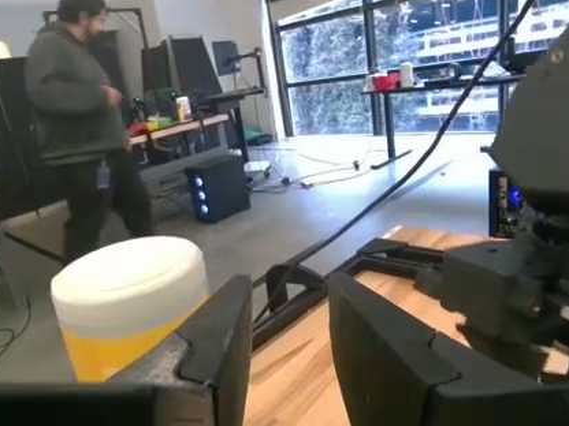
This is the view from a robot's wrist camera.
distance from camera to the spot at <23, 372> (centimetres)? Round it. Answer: 205
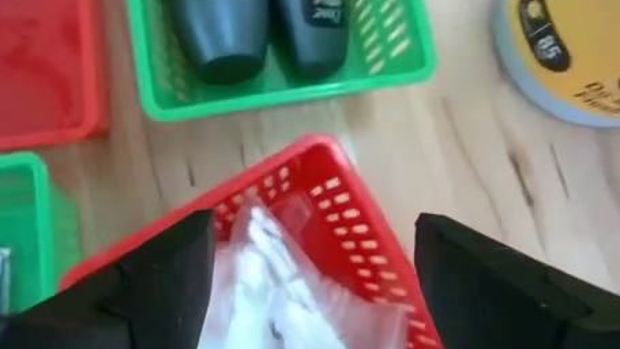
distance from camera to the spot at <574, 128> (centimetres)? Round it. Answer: 24
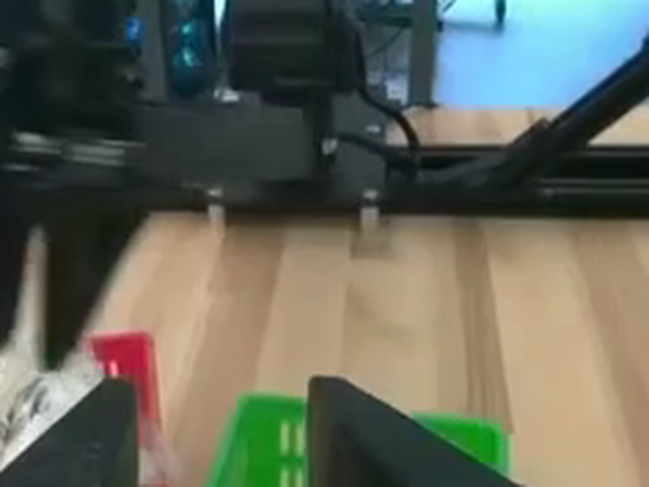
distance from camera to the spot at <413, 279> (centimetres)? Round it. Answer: 58
